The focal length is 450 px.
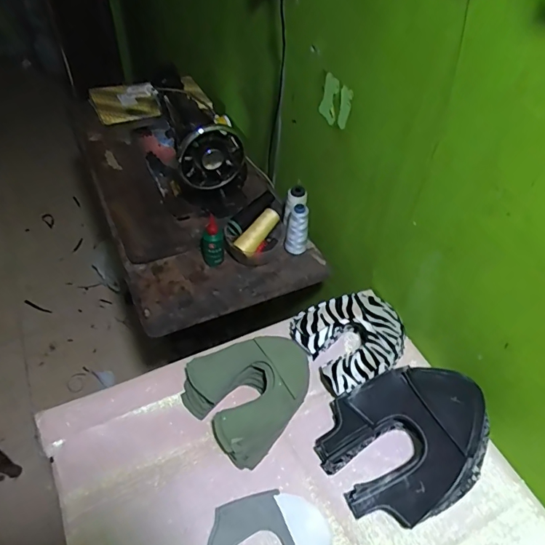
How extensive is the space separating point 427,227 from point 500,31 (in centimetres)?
28.7

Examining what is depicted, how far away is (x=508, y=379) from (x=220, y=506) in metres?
0.441

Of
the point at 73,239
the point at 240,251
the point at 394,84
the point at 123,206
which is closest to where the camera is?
the point at 394,84

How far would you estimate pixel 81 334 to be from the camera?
5.813ft

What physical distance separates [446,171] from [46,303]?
173.4 cm

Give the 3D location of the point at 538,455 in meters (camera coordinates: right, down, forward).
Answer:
(0.375, 0.257, 0.628)

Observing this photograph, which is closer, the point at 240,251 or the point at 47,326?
the point at 240,251

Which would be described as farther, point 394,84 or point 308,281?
point 308,281

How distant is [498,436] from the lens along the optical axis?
673 mm

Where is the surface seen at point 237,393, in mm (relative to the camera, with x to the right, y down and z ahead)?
(-58, 202, 757)

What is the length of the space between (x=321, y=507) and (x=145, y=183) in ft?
2.647

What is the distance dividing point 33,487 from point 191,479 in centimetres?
101.6

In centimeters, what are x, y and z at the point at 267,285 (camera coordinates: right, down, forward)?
(-1.0, 2.6, 90.7)

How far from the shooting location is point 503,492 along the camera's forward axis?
648 millimetres

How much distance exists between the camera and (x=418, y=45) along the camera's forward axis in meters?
0.630

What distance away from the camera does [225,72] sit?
1385 millimetres

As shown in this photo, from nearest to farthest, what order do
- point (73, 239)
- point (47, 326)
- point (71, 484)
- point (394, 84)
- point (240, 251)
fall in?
1. point (71, 484)
2. point (394, 84)
3. point (240, 251)
4. point (47, 326)
5. point (73, 239)

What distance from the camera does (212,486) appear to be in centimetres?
64.2

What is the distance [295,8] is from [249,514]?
0.883 metres

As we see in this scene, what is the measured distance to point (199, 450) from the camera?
0.683 meters

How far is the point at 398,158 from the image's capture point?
2.440ft

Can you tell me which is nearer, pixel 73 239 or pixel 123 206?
pixel 123 206

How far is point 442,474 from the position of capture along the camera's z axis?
23.95 inches
